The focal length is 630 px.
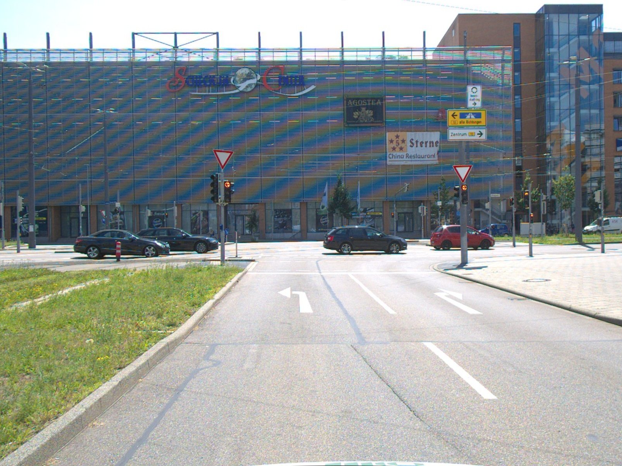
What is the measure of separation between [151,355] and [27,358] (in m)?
1.27

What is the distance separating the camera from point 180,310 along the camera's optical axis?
10.9 metres

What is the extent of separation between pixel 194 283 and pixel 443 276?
27.6ft

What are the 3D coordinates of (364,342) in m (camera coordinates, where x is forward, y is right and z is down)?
(8.75, 0.75, 1.45)

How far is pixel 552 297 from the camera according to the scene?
13555mm

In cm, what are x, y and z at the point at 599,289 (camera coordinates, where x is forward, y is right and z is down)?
(1432, 672, 126)

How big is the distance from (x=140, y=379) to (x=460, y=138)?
2191cm

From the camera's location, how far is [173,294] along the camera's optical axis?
13.6 meters

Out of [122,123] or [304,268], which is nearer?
[304,268]

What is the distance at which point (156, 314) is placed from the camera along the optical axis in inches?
421

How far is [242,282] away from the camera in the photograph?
59.2 feet

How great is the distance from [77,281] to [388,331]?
34.9 ft

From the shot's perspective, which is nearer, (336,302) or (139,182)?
(336,302)

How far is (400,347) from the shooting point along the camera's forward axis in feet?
27.0

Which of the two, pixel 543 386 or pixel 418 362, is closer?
pixel 543 386

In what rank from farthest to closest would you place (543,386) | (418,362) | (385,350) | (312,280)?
(312,280)
(385,350)
(418,362)
(543,386)

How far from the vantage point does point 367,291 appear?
51.4ft

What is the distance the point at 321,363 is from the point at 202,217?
66.5m

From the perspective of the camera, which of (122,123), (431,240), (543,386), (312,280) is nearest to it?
(543,386)

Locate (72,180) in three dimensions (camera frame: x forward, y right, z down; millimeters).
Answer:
(81074, -30202, -6339)

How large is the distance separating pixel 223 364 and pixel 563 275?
13.5 meters

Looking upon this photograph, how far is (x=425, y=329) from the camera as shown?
978 cm

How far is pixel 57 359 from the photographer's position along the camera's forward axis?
23.2 feet
